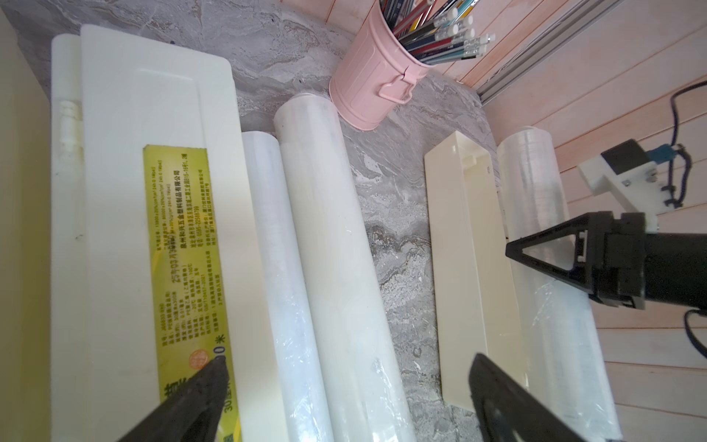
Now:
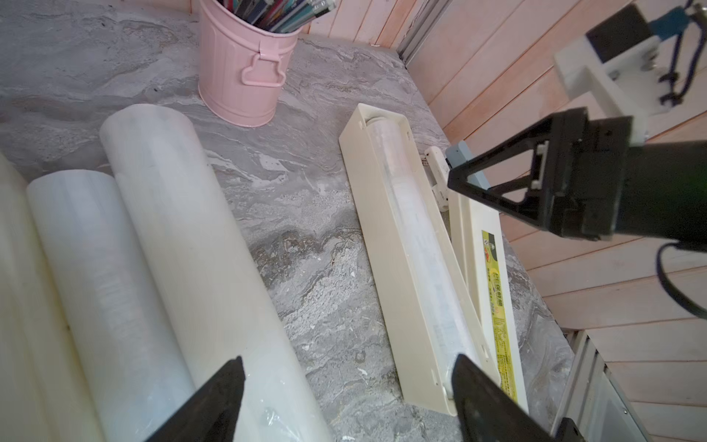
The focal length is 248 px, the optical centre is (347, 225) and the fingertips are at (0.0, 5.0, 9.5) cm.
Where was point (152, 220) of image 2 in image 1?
[307, 186]
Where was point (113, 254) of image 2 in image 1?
[279, 204]
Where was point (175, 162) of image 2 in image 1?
[329, 146]
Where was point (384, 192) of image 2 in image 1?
[466, 214]
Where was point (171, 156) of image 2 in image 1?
[327, 140]
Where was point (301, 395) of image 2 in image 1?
[392, 359]
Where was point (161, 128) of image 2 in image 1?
[322, 117]
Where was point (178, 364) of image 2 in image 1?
[307, 303]
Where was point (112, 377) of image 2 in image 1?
[273, 295]
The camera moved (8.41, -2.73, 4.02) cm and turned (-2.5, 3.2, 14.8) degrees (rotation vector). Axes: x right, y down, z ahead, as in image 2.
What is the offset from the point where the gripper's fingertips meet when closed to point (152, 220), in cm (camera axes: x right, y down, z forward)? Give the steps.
Same point in image 1: (307, 186)
Lens distortion: small
With the camera's turn undone = (307, 186) rotated by (2.5, -3.2, -14.8) degrees = (282, 188)
Shift in x = 282 - 152 = 130 px
Pixels from centre = 282 - 347 = -65 px
Depth = (focal length × move right - pixels from centre × move ahead) / shift = (248 × 8.41 - (-65) × 4.02) / 130 = (2085.68 - (-261.3)) / 130 = 2346.98 / 130 = 18.1 cm
Right of the camera = (x - centre x) × depth / focal length = (152 - 347) × 18.1 / 248 = -14.2 cm
Down from the camera = (y - centre y) × depth / focal length = (220 - 225) × 18.1 / 248 = -0.4 cm
Offset = (right, down, depth) - fingertips = (-14.2, -0.4, 18.1) - (0.0, 5.0, 9.5) = (-14.2, -5.4, 8.6) cm
Between the fingers? no
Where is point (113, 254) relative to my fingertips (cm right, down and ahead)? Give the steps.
Same point in image 1: (279, 204)
Lens distortion: small
With the camera's turn undone = (279, 204) rotated by (2.5, -3.2, -14.8) degrees = (259, 213)
Shift in x = 259 - 113 = 146 px
Pixels from centre = 259 - 347 = -88 px
Depth = (focal length × move right - pixels from centre × move ahead) / shift = (248 × 8.41 - (-88) × 4.02) / 146 = (2085.68 - (-353.76)) / 146 = 2439.44 / 146 = 16.7 cm
Right of the camera ≈ -15.8 cm
Down from the camera ≈ 1.8 cm
Offset = (right, down, depth) - fingertips = (-15.8, 1.8, 16.7) - (0.0, 5.0, 9.5) = (-15.8, -3.2, 7.2) cm
Between the fingers? no
